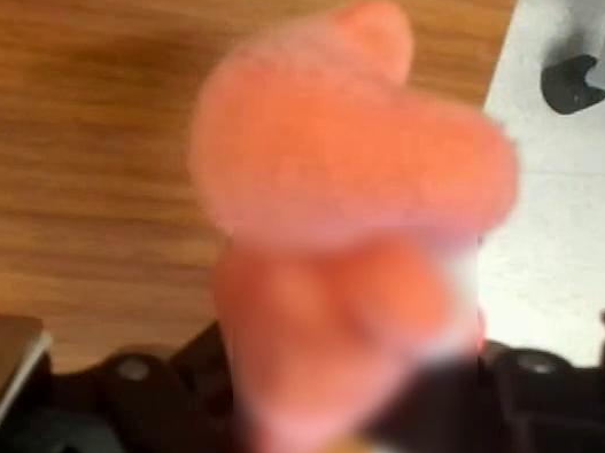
the pink toy @ (348, 156) ↔ the spot at pixel (569, 54) distance	103 cm
the spot at pixel (374, 444) ↔ the spot at pixel (443, 328) distance	2 cm
the spot at pixel (380, 282) → the spot at pixel (245, 176) length	3 cm
relative depth the spot at pixel (569, 54) wrt the pink toy @ (348, 156)	96 cm
the spot at pixel (443, 328) range from camera	13 cm
